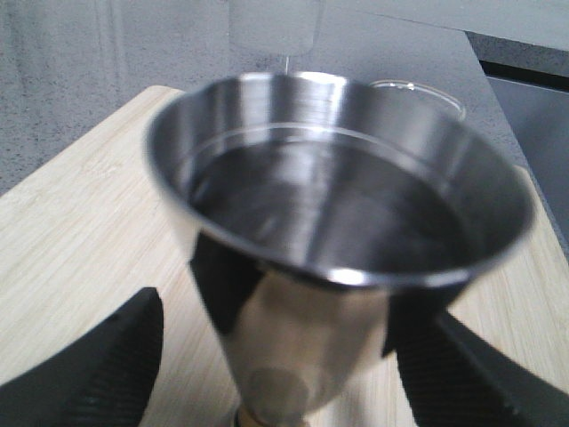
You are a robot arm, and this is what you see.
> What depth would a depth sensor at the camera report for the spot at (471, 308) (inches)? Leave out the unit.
7.8
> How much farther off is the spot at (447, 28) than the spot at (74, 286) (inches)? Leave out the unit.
20.3
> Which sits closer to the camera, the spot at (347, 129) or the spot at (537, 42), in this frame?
spot at (347, 129)
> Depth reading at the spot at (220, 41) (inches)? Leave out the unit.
19.1
